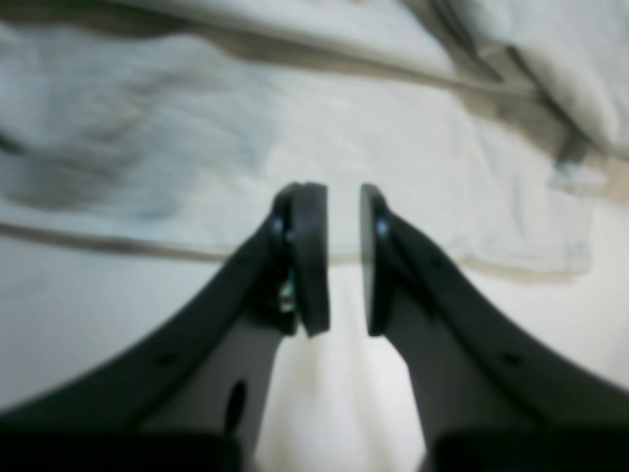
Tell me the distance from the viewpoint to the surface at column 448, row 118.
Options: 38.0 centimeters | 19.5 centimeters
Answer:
19.5 centimeters
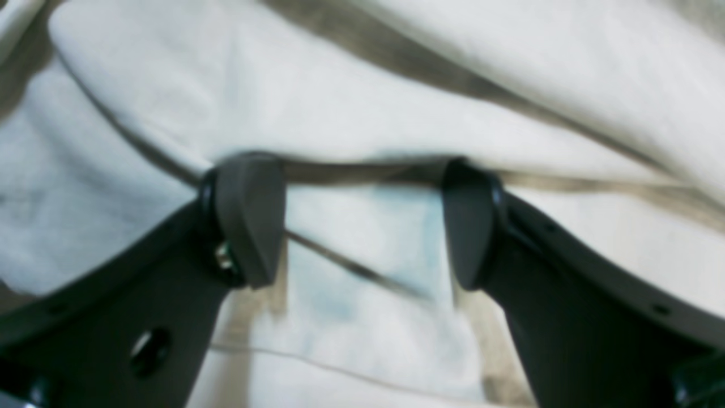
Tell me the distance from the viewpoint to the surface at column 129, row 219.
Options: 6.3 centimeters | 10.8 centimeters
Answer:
10.8 centimeters
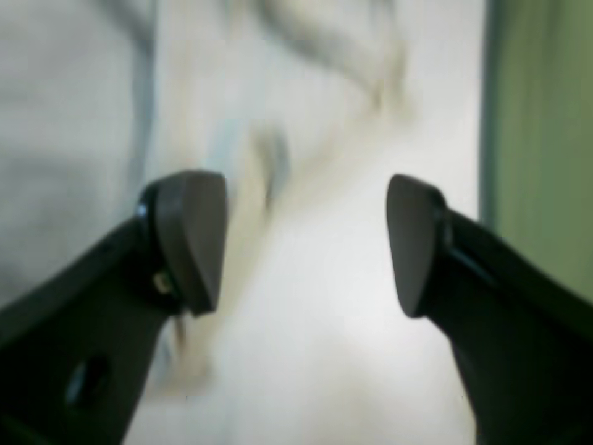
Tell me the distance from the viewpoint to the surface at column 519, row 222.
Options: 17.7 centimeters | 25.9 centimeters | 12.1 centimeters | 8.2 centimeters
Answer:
25.9 centimeters
